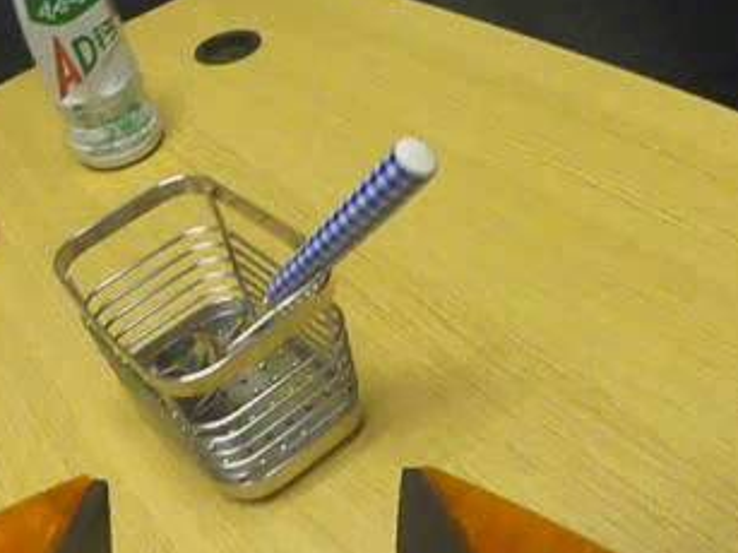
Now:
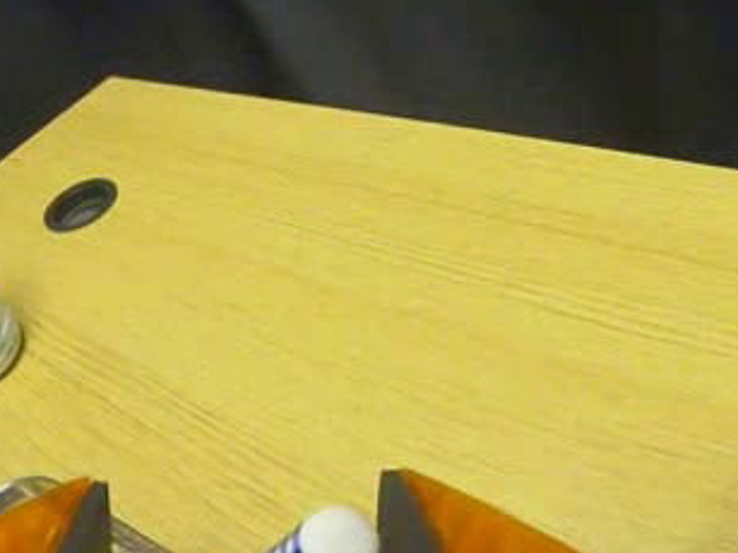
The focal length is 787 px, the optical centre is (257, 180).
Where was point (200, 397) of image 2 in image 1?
[298, 198]
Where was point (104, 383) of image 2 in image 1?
[225, 176]
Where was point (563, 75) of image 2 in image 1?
[664, 41]
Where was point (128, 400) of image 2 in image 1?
[243, 190]
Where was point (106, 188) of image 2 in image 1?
[252, 39]
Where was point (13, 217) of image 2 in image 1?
[168, 47]
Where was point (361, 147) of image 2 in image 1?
[473, 48]
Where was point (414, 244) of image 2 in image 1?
[495, 120]
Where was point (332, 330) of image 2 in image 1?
hidden
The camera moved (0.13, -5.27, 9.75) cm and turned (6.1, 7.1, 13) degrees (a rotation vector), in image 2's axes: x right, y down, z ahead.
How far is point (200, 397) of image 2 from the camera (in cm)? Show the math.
Match in image 1: (298, 198)
Lens distortion: too large to triangulate
Depth ≈ 33.7 cm
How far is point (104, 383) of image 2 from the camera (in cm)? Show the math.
Match in image 1: (225, 176)
Lens distortion: too large to triangulate
Depth ≈ 36.6 cm
